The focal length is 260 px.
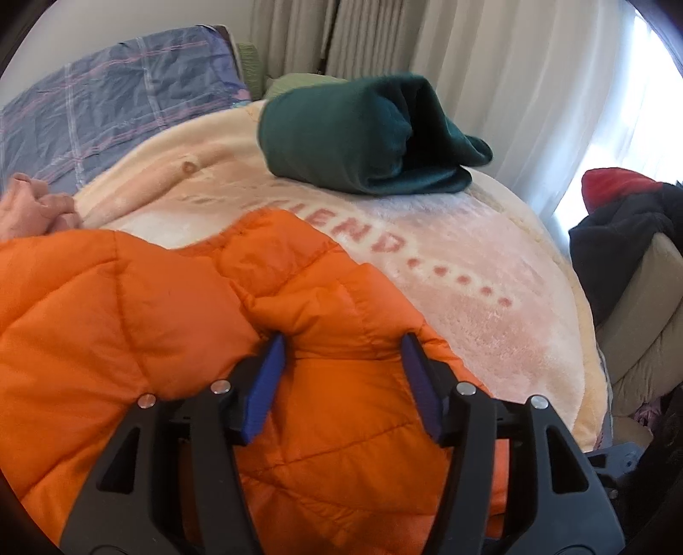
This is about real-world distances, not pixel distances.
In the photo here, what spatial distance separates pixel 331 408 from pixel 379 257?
0.13 metres

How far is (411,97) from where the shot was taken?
8.13 inches

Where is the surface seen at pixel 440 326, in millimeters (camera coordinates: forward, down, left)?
(165, 36, -66)

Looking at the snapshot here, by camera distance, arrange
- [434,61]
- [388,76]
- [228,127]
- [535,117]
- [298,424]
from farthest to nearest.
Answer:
1. [434,61]
2. [535,117]
3. [228,127]
4. [388,76]
5. [298,424]

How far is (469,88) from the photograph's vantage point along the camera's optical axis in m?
0.67

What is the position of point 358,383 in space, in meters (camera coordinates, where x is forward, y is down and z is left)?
(0.104, 0.046, -0.007)

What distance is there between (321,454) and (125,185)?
0.50 metres

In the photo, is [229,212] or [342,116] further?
[229,212]

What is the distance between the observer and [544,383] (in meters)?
0.14

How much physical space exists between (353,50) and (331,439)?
1.15 metres

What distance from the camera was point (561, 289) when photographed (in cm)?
23.2

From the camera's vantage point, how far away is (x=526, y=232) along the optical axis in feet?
0.97

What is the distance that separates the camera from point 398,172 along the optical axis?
0.23 meters

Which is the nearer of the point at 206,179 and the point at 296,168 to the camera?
the point at 296,168

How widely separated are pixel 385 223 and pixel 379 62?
0.91 m

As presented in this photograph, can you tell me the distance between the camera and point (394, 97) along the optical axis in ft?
0.64

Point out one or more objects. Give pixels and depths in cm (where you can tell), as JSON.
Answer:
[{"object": "blue plaid pillow", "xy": [107, 111]}, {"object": "folded dark green garment", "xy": [363, 137], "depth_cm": 20.2}, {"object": "armchair", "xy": [640, 308]}, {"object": "orange puffer jacket", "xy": [141, 325], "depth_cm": 8.0}]

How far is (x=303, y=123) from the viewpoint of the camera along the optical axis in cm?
24.7
